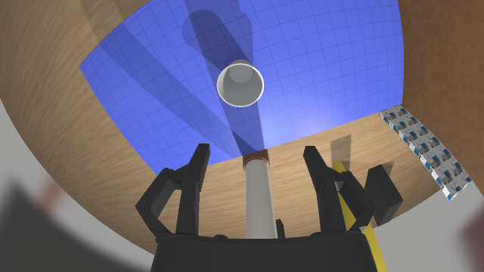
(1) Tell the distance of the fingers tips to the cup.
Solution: 32.6 centimetres away.
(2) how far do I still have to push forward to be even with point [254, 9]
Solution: Close to 32.5 centimetres.
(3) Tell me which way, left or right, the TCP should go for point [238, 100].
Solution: Left, as far as I can tell.
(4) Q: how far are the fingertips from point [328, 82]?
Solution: About 39.9 centimetres straight-line.
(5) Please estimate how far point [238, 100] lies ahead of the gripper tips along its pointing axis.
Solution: Looks like 24.7 centimetres.
